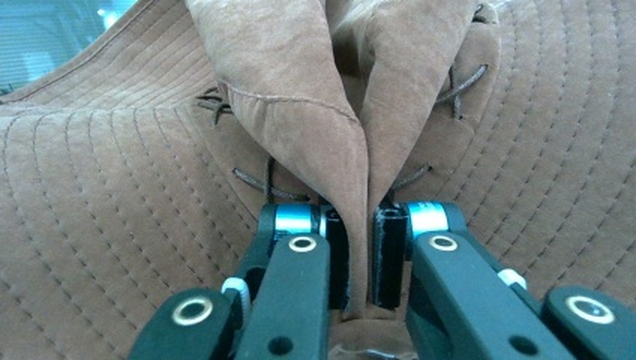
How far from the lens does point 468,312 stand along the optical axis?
54 millimetres

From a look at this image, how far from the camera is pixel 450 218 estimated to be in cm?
8.6

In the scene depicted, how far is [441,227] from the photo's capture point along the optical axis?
85mm

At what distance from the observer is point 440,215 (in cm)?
8.6

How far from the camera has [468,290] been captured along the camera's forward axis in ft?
0.19

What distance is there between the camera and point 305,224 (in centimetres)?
8.6
